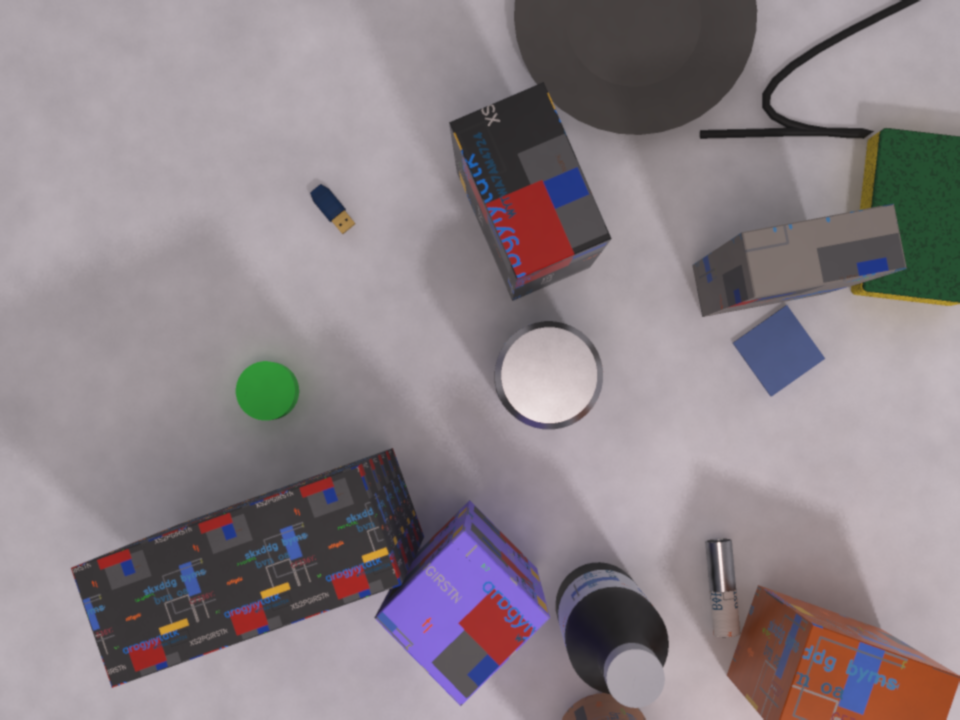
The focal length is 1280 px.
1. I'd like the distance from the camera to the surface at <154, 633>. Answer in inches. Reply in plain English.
Maybe 26.1 inches.
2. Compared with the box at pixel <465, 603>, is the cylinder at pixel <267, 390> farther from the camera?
Yes.
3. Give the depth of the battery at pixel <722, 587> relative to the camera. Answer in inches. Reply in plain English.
Approximately 34.3 inches.
